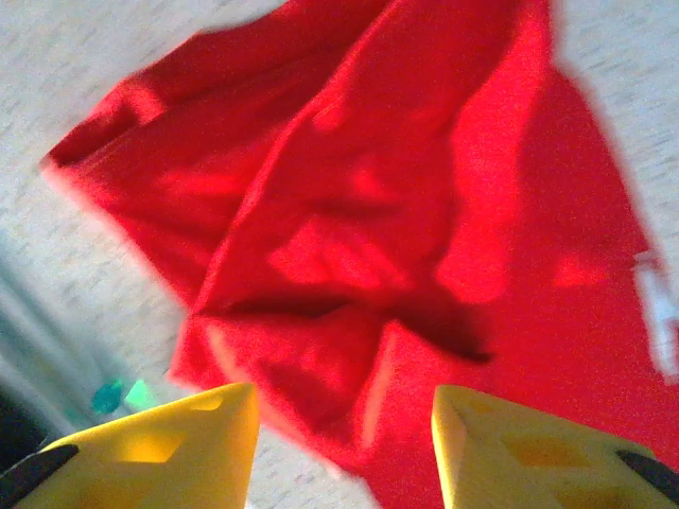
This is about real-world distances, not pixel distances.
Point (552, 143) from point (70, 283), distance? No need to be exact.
around 214 mm
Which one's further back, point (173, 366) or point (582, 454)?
point (173, 366)
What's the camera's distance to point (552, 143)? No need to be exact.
around 164 mm
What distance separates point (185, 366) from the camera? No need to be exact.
around 188 mm
